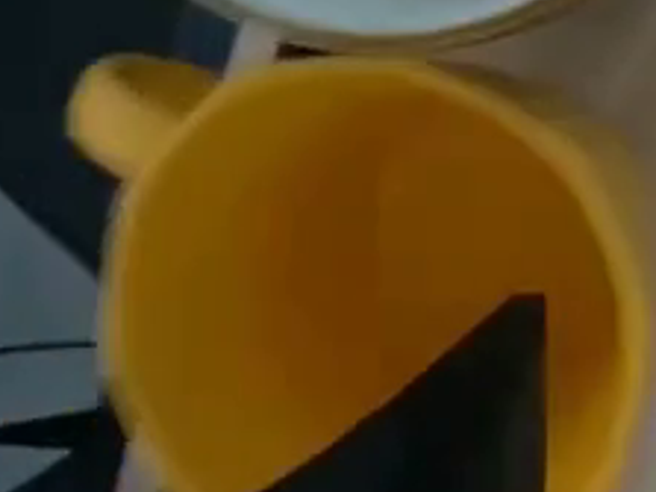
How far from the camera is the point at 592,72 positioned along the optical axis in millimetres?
216

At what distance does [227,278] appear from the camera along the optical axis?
168mm

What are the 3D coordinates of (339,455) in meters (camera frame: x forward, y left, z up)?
(0.072, -0.001, -0.015)

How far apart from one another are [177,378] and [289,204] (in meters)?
0.035

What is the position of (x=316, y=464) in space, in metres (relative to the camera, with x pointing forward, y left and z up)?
(0.072, 0.000, -0.016)

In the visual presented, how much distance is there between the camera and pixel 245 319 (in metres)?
0.169

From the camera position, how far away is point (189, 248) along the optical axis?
162 millimetres

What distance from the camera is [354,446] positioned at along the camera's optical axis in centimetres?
7.3

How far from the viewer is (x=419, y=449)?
0.232 feet

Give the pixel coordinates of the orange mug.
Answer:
(319, 301)

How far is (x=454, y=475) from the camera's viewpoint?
0.066 meters

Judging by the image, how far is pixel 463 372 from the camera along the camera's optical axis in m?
0.084
